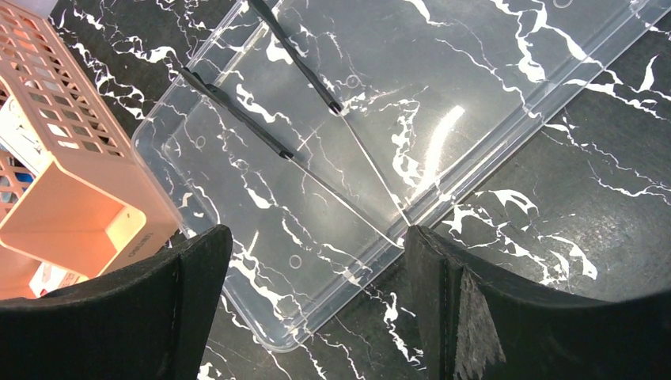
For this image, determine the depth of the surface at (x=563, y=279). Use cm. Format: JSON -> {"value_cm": 21.6}
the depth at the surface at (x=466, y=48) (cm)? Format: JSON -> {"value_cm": 24.5}
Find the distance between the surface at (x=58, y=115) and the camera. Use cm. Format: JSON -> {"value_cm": 29.0}
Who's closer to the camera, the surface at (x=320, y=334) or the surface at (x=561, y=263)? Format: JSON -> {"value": "surface at (x=561, y=263)"}
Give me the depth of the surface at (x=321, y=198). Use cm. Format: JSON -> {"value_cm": 27.3}
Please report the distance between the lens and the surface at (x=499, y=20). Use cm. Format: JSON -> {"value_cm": 23.9}
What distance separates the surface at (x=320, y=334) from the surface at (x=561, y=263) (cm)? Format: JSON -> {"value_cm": 17.6}
